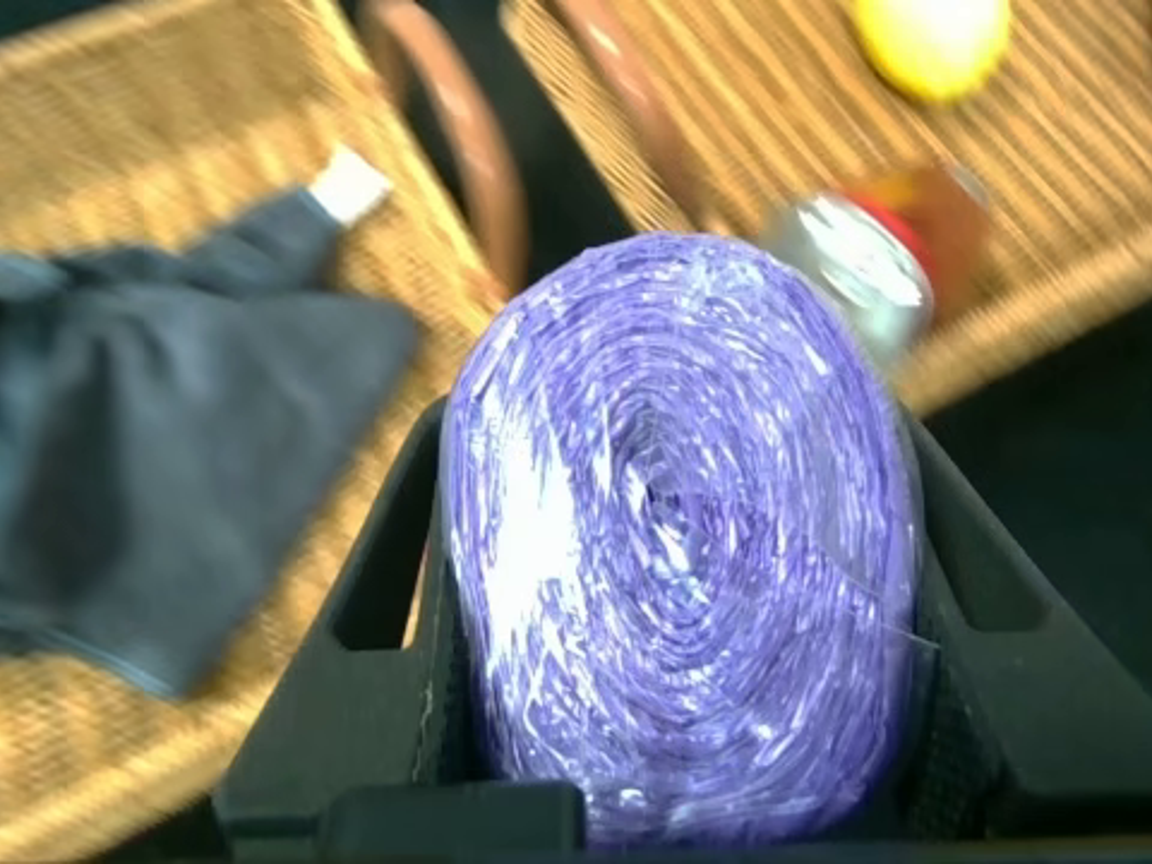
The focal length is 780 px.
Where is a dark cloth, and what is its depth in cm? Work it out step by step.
Position in the image: (181, 380)
Endpoints: (168, 255), (213, 663)
Span in the image = √((213 - 168)² + (663 - 255)²) = 410 px
True span ≈ 15.4 cm
Distance from the camera = focal length · true span / span in the image = 780 · 15.4 / 410 = 29.3 cm
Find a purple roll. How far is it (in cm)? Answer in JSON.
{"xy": [682, 500], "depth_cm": 7.9}
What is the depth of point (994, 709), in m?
0.07
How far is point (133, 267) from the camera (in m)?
0.29
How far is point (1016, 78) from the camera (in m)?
0.40
